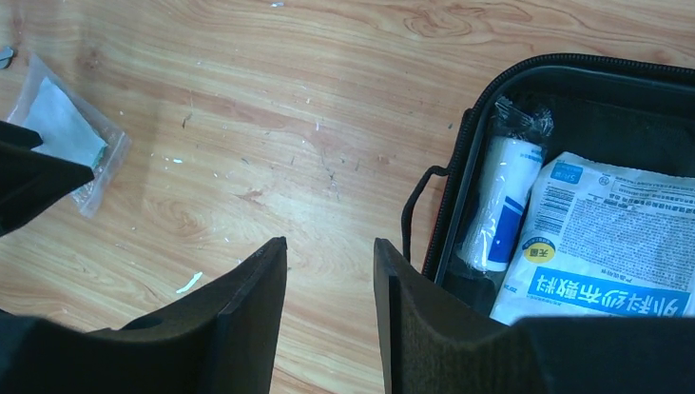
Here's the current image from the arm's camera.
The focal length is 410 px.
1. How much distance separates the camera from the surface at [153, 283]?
36.8 centimetres
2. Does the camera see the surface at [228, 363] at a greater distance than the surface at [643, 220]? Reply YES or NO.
NO
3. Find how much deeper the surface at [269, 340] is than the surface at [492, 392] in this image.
7.6 centimetres
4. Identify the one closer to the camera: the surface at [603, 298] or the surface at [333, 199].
the surface at [603, 298]
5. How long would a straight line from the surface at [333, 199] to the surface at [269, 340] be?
20.2 centimetres
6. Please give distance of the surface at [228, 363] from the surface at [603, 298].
21.7 centimetres
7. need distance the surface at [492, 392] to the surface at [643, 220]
23.0 centimetres
